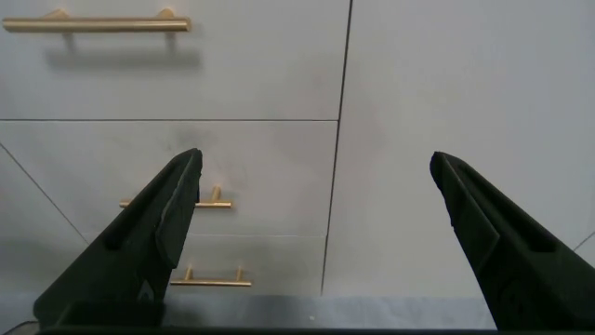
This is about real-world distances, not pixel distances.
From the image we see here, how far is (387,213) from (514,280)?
0.437 metres

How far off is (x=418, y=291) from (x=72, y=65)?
759 millimetres

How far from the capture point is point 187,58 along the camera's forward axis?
301 millimetres

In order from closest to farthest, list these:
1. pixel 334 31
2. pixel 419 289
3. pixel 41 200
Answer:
pixel 334 31 → pixel 41 200 → pixel 419 289

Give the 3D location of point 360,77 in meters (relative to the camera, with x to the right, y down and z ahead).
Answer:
(0.067, -0.093, 0.321)

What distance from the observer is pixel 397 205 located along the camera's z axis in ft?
1.596

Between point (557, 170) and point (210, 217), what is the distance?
53.0cm

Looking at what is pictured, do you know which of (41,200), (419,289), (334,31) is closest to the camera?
(334,31)

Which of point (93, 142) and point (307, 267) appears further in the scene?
point (307, 267)

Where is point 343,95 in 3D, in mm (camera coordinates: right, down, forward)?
(52, -78, 337)

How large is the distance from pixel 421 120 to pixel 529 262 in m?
0.318

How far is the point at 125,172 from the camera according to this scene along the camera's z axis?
1.359 ft

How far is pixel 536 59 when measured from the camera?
315mm

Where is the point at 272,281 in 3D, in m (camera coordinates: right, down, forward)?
(-0.050, 0.248, 0.654)

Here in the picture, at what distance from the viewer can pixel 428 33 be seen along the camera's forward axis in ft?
0.947

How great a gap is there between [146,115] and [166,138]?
3.6 cm

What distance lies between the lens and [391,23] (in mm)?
281

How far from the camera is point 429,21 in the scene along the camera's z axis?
28.0cm

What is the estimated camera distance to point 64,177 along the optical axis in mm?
419

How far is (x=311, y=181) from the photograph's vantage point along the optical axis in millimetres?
436

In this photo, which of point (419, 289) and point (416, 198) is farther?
point (419, 289)

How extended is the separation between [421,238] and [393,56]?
1.246 ft

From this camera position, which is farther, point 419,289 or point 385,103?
point 419,289
